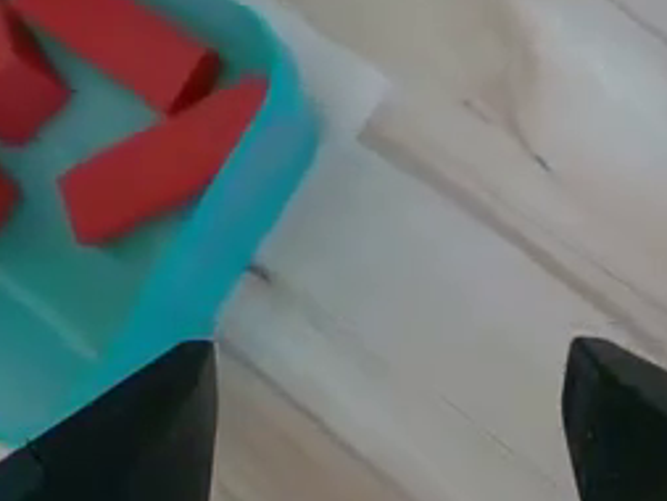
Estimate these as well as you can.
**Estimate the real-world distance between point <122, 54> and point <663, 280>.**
Approx. 0.177 meters.

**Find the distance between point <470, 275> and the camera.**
Approx. 0.252 meters.

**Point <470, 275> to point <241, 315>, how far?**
Approx. 0.073 meters.

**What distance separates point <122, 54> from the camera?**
Approx. 0.270 meters.

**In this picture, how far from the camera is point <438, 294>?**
Approx. 0.254 meters.

